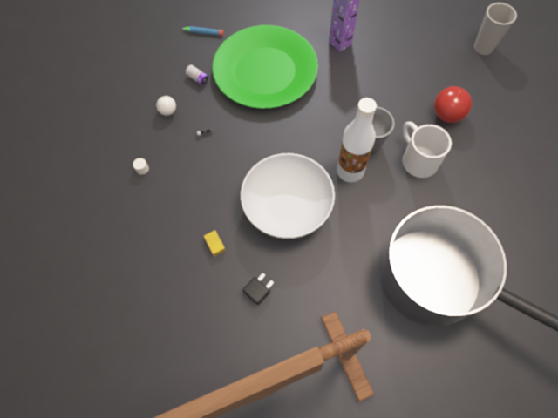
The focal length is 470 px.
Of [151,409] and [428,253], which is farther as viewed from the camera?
[428,253]

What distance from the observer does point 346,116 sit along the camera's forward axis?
1.09 meters

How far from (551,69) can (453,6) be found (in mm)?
290

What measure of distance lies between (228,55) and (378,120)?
1.326ft

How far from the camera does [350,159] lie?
0.94 meters

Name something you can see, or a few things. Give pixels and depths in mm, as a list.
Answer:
- marker (204,30): 1184 mm
- plate (265,66): 1145 mm
- ball (166,105): 1059 mm
- bowl (288,196): 1001 mm

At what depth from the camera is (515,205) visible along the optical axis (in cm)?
99.1

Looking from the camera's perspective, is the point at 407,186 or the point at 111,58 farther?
the point at 111,58

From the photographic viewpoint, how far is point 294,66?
45.04 inches

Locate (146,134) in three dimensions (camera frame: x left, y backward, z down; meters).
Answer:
(0.301, -1.074, -0.169)

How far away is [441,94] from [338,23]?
28.9 centimetres

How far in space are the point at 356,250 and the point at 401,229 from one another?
0.10 m

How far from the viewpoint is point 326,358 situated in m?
0.66

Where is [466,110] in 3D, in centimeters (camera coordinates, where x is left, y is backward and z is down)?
(-40.4, -102.5, -21.4)

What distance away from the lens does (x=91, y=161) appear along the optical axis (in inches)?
41.19

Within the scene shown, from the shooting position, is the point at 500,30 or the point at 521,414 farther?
the point at 500,30

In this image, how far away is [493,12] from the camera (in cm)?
110.2

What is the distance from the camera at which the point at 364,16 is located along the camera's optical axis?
1.21 metres
